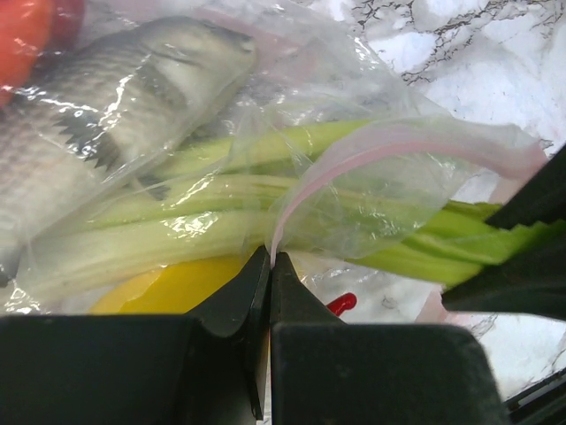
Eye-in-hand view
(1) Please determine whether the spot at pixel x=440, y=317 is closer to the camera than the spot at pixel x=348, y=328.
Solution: no
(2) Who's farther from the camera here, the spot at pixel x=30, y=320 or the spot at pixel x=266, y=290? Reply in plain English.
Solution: The spot at pixel x=266, y=290 lies farther out.
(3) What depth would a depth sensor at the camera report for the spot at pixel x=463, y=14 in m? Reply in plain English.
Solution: Roughly 0.25 m.
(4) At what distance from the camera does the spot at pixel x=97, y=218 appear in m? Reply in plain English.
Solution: Close to 0.17 m.
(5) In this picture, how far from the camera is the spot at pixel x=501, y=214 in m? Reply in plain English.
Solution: The camera is 0.11 m from the spot at pixel x=501, y=214.
